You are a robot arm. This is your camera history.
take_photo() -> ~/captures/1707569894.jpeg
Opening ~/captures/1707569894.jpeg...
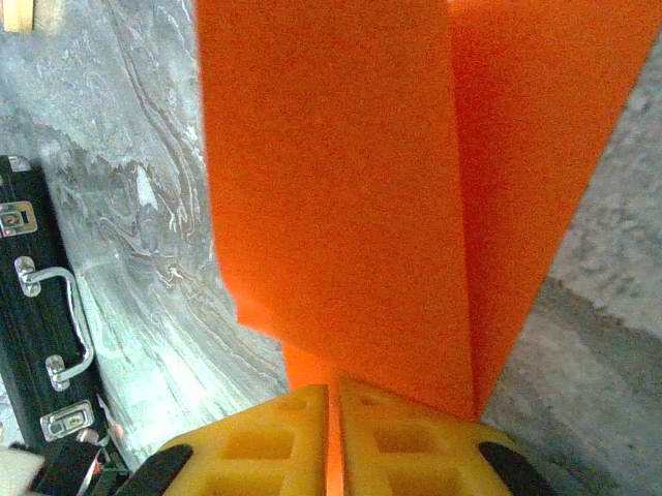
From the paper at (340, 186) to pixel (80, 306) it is 38.4 centimetres.
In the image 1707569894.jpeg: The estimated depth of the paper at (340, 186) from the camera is 7.8 centimetres.
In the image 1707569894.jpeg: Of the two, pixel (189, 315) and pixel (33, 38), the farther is pixel (33, 38).
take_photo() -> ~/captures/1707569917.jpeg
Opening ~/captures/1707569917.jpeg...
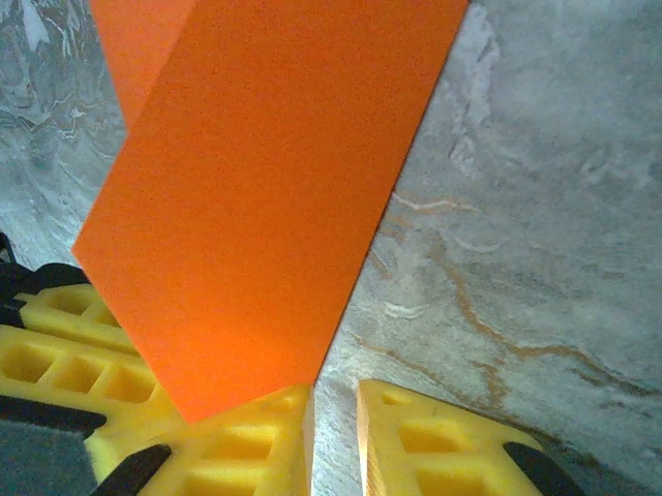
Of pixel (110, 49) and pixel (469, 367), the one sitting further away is pixel (110, 49).
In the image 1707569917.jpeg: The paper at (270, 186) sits 7.5 centimetres from the camera.
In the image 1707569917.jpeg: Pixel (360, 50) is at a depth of 6.4 centimetres.
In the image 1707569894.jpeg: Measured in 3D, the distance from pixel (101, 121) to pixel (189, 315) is 10.5 centimetres.
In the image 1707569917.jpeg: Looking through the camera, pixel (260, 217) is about 7.7 centimetres away.
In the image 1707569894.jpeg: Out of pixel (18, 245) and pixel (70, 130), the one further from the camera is pixel (18, 245).
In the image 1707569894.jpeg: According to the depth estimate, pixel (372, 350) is 8.2 centimetres from the camera.
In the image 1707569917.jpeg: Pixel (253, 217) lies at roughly 7.7 centimetres from the camera.
